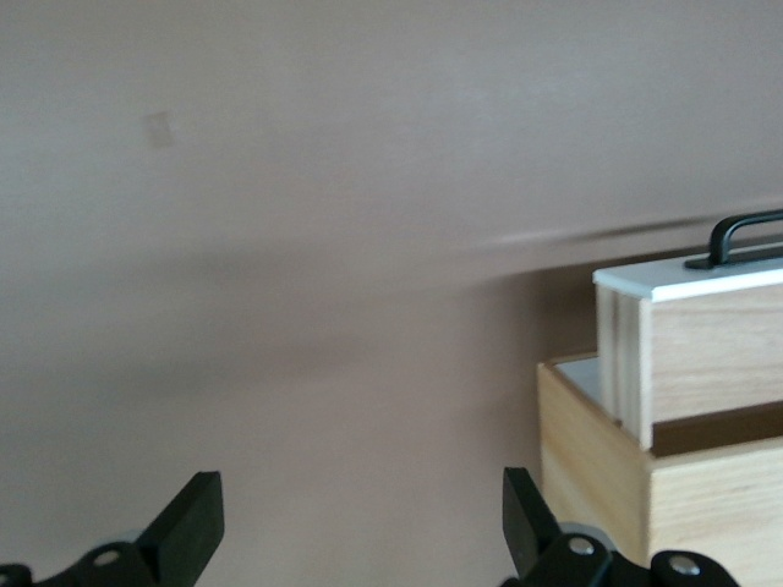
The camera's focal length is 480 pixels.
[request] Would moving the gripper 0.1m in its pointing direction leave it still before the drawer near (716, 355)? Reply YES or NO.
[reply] YES
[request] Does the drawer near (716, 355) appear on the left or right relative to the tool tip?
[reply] right
